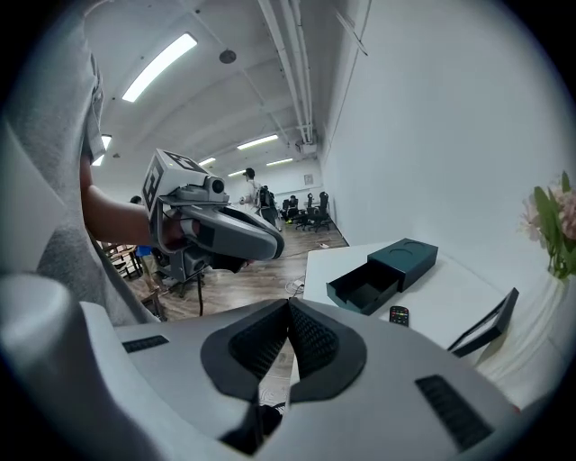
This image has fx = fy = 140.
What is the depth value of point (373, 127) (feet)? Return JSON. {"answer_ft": 2.7}
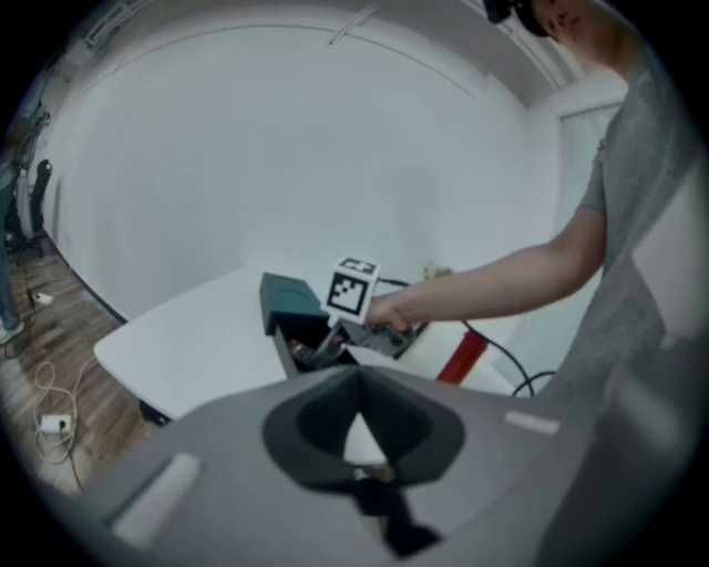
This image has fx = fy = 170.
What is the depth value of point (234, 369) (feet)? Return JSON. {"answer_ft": 0.7}
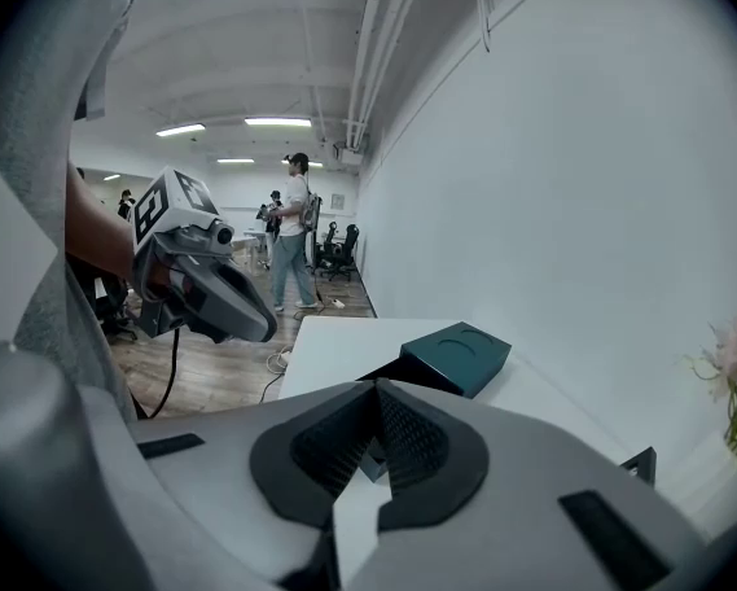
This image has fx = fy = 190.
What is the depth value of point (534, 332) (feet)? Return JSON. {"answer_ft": 1.4}
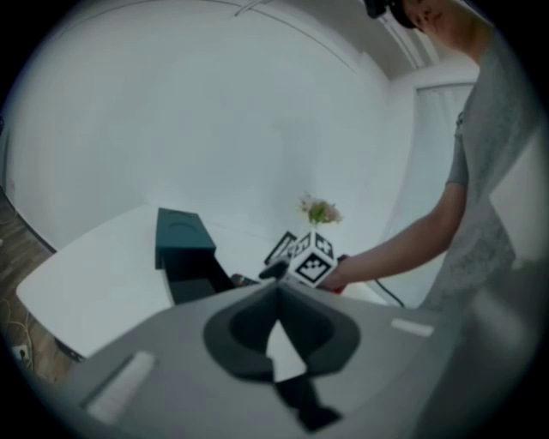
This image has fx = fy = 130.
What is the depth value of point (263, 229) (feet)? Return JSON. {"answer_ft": 2.2}
